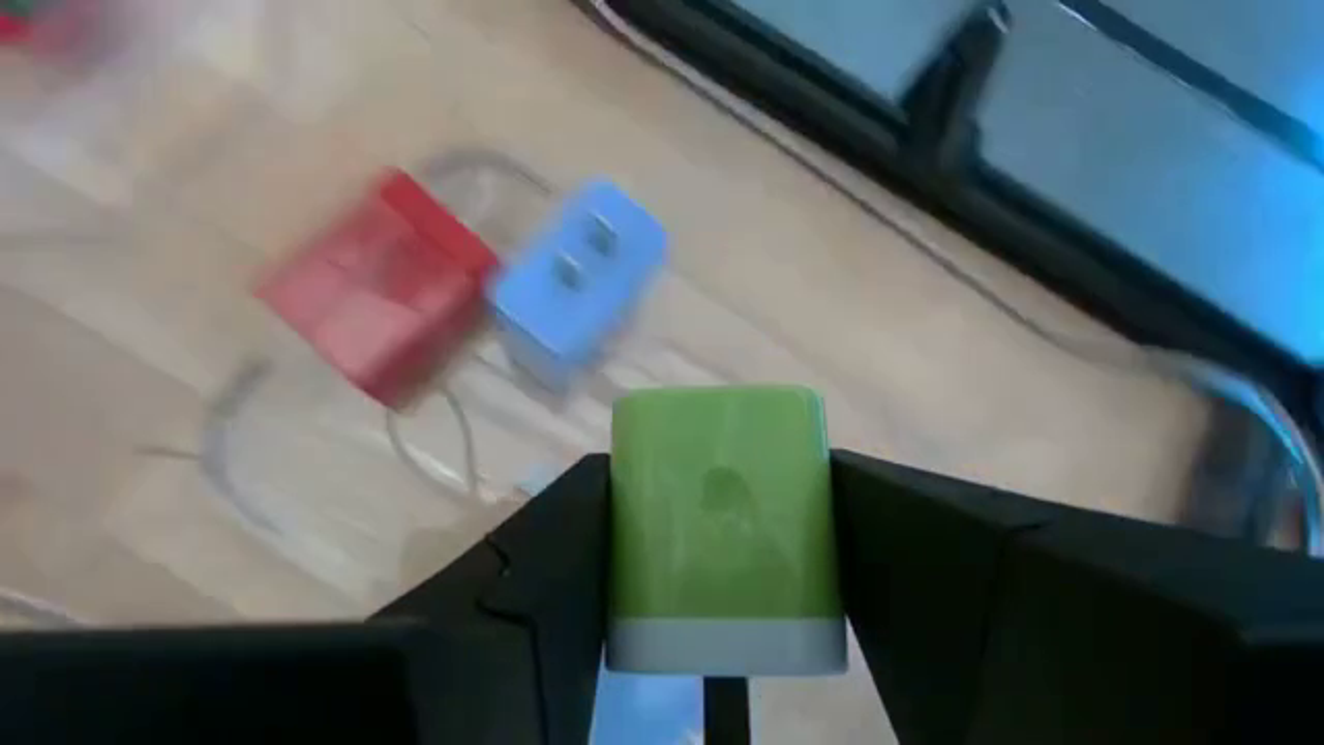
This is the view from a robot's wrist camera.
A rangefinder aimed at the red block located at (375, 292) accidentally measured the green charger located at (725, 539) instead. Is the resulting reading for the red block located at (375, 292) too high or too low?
too low
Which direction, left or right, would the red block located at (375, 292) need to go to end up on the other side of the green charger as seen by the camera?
right
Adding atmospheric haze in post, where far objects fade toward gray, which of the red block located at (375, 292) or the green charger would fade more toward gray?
the red block
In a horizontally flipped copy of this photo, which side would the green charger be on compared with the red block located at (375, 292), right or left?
left
